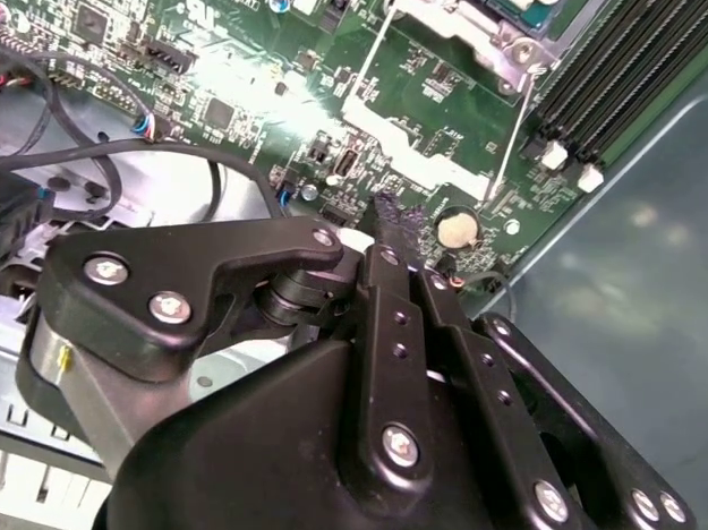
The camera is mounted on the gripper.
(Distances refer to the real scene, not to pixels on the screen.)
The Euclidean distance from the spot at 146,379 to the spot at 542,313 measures 18 cm.
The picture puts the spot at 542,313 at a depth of 21 cm.
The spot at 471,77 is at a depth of 18 cm.
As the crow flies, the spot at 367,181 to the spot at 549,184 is 8 cm.
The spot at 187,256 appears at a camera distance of 8 cm.
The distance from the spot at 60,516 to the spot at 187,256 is 54 cm.
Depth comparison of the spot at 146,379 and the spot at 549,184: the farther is the spot at 549,184.
